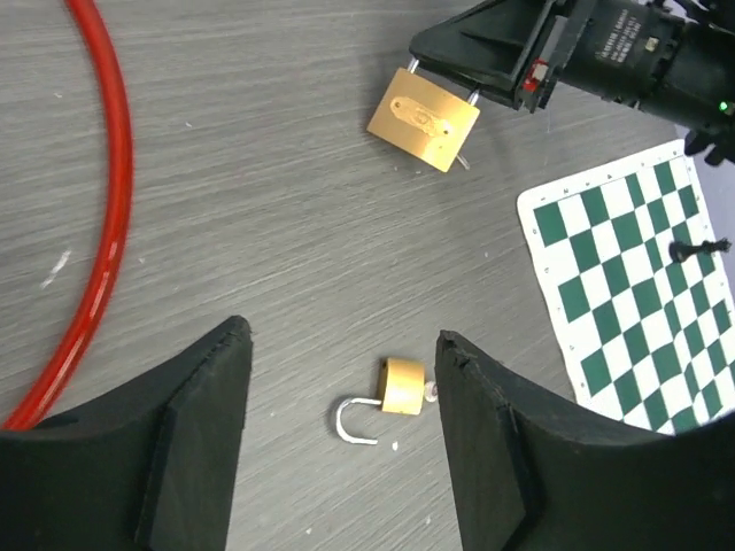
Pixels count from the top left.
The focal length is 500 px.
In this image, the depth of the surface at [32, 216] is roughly 254 millimeters.
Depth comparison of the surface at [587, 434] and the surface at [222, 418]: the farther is the surface at [222, 418].
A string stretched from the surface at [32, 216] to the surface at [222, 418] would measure 211 millimeters.
